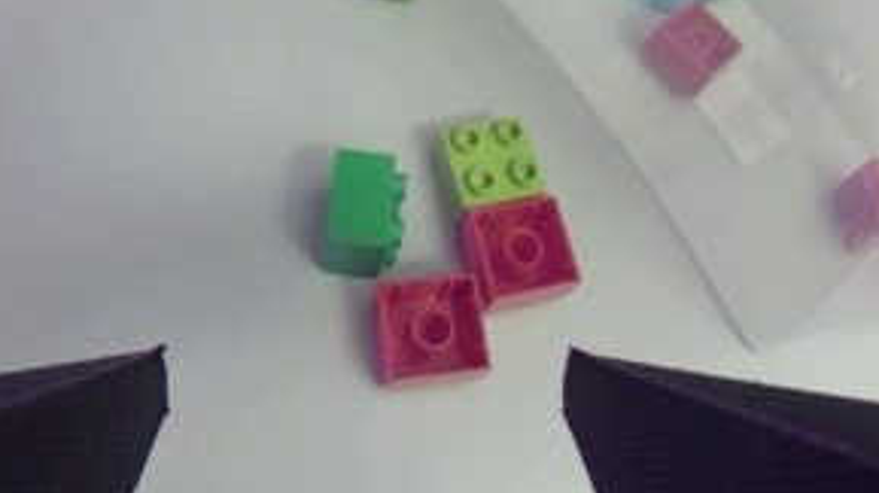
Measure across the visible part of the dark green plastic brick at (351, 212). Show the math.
Actual size ≈ 2.4 cm
Endpoints: (323, 209), (401, 218)
Size in pixels = sqrt((401 - 323)^2 + (218 - 209)^2) = 79 px
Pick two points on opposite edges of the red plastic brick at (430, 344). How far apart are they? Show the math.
Actual size ≈ 3.3 cm
Endpoints: (423, 277), (434, 383)
Size in pixels = sqrt((434 - 423)^2 + (383 - 277)^2) = 107 px
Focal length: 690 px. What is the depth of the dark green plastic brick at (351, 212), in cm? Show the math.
Distance = focal length * actual size / size in pixels = 690 * 2.4 / 79 = 21.0 cm
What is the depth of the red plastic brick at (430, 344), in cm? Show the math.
Distance = focal length * actual size / size in pixels = 690 * 3.3 / 107 = 21.3 cm
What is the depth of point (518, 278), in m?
0.22
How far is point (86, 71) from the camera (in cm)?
26.1
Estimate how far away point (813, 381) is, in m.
0.23
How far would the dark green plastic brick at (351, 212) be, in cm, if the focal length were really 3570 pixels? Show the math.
Distance = focal length * actual size / size in pixels = 3570 * 2.4 / 79 = 108.5 cm
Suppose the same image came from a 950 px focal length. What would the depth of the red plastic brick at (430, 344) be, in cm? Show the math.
Distance = focal length * actual size / size in pixels = 950 * 3.3 / 107 = 29.3 cm
